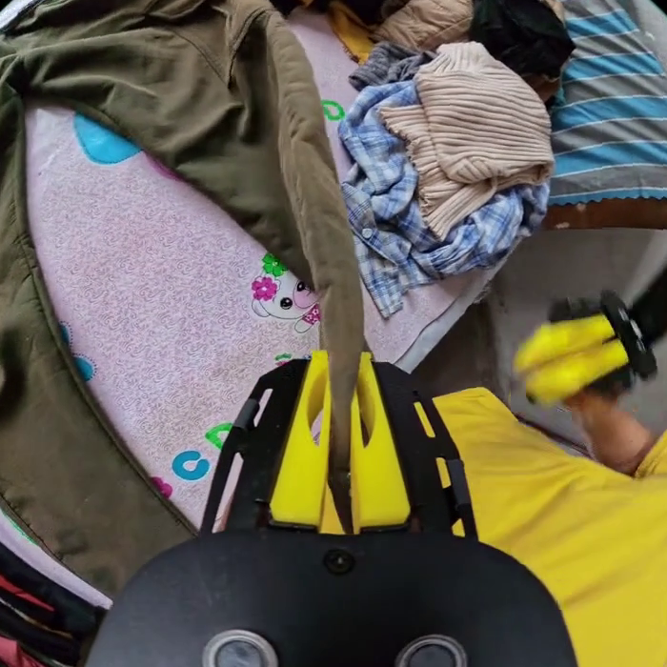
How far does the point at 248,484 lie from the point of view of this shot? Around 6.3 cm.
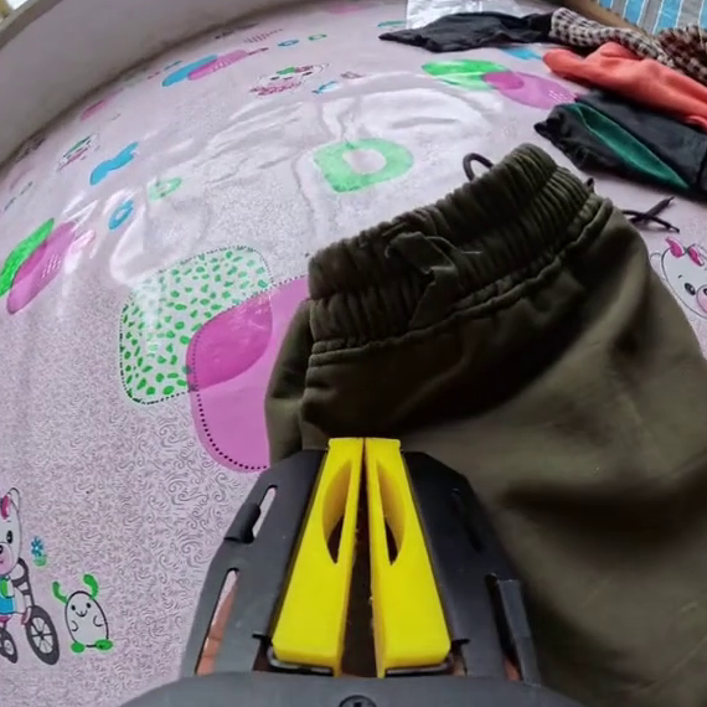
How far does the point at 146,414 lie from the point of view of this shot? Around 23.0 cm.
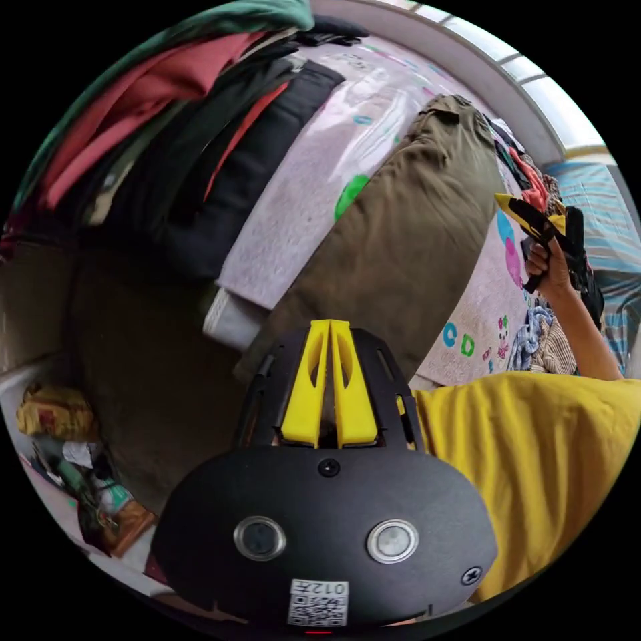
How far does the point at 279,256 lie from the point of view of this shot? Around 21.1 cm.
